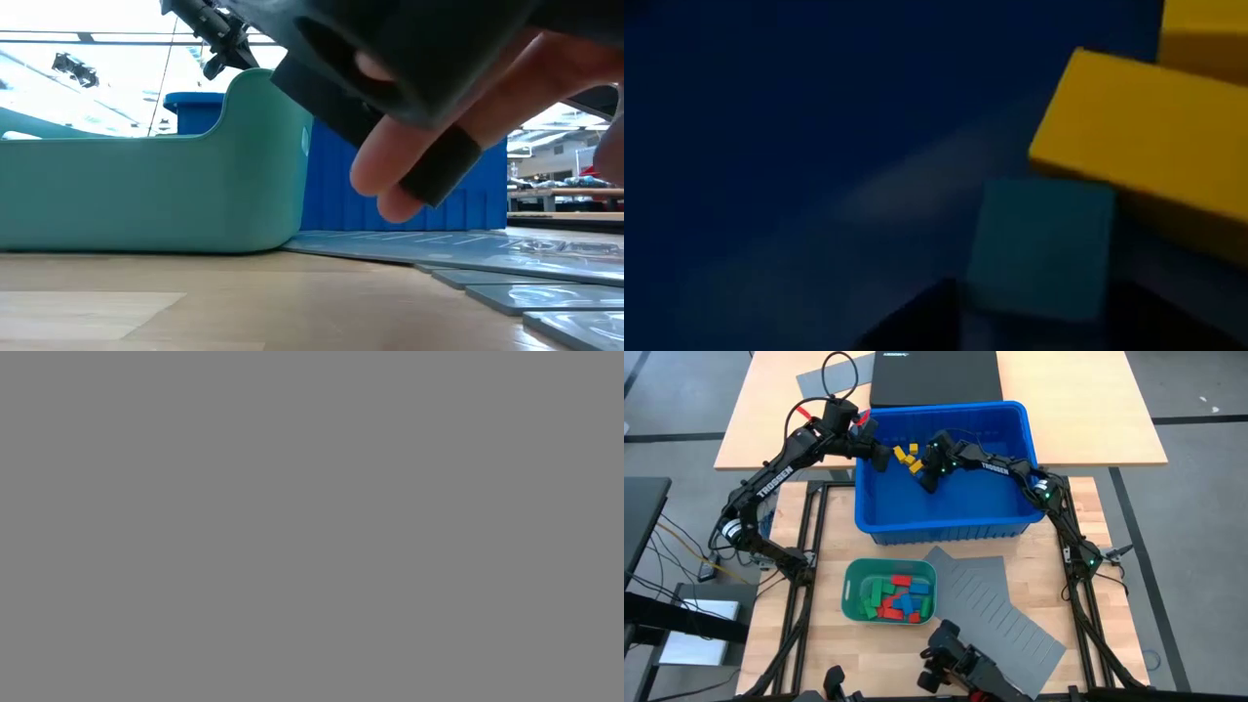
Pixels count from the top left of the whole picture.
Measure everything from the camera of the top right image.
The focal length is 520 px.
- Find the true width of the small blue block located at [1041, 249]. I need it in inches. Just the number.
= 1.1
